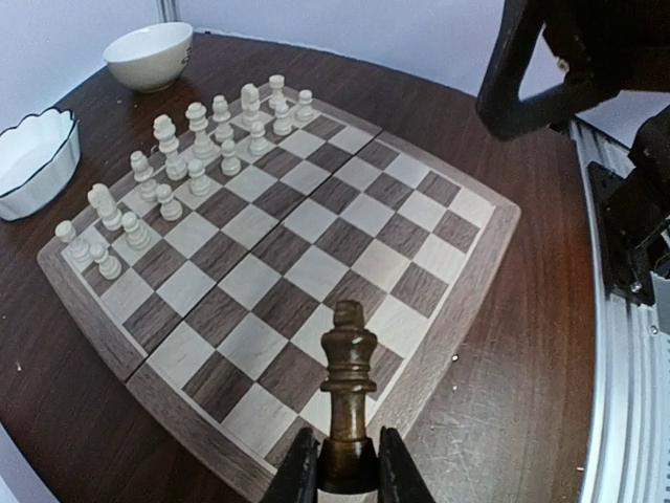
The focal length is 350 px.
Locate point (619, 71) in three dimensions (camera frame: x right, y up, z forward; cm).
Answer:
(11.3, 7.8, 10.0)

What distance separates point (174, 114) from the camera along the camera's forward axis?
1.115 feet

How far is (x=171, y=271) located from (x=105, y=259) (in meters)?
0.046

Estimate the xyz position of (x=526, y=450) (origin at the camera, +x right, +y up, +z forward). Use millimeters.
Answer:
(121, -126, 192)

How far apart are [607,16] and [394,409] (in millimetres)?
216

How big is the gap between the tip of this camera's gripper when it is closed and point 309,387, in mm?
93

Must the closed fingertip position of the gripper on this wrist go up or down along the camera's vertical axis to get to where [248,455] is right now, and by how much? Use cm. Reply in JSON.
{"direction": "down", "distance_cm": 4.7}

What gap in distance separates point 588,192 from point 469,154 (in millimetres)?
158

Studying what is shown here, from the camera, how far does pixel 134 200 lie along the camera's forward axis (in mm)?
240

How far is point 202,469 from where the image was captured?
0.560 ft

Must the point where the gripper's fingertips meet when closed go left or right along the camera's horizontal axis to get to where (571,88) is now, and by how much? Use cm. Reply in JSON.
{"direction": "right", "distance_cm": 8.3}

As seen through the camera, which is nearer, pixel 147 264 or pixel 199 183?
pixel 147 264

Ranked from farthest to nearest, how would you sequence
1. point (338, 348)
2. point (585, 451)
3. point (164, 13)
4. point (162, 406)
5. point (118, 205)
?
point (164, 13), point (118, 205), point (585, 451), point (162, 406), point (338, 348)

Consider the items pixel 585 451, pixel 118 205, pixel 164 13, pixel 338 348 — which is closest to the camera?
pixel 338 348

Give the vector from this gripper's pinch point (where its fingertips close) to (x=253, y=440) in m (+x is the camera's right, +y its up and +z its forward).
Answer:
(-0.048, -0.040, 0.070)

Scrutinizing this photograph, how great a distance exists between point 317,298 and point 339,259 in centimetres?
3.1

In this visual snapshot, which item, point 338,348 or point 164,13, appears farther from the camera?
point 164,13

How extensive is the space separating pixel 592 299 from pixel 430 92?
0.309 metres

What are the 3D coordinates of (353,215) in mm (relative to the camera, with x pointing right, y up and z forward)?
(6, 33, 249)

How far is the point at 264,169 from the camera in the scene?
266 millimetres

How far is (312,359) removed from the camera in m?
0.191

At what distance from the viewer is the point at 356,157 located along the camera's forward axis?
282mm

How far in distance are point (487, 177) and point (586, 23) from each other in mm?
241

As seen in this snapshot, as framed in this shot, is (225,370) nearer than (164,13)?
Yes

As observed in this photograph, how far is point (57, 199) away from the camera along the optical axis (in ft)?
0.866

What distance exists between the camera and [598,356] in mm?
232

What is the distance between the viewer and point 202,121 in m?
0.242
